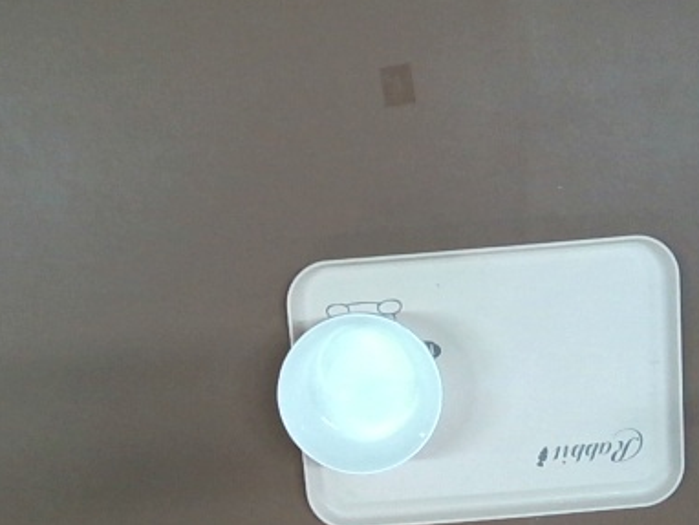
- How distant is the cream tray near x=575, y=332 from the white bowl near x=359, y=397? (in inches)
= 7.0
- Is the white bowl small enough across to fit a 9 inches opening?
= yes
